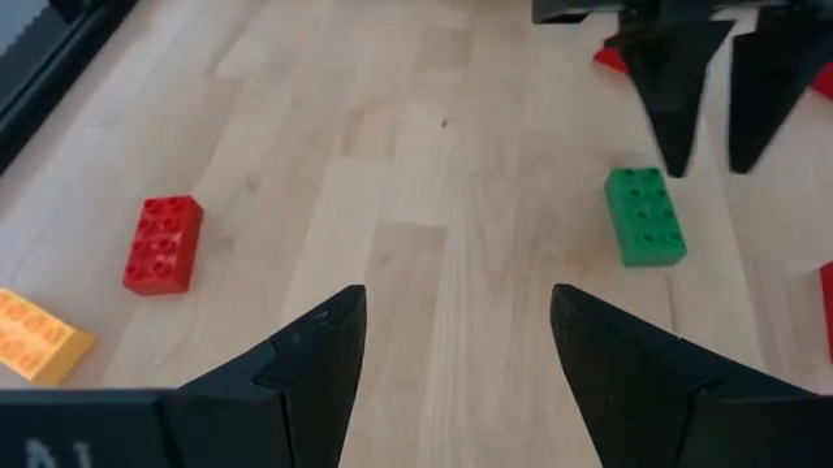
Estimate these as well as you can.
in the photo, which way should the gripper shift sideways to get out of the way of the red block at 160,264? -> Right.
in the photo, does the orange block at 44,346 have to go down or up to get to the green block at 646,225? -> Up.
right or left: where does the red block at 160,264 have to go to get to the green block at 646,225? -> Right.
Is the orange block at 44,346 located up or down from the red block at 160,264, as seen in the picture? -> Down.
Is the green block at 646,225 to the right of the orange block at 44,346 or to the left of it, in the image? -> Right.
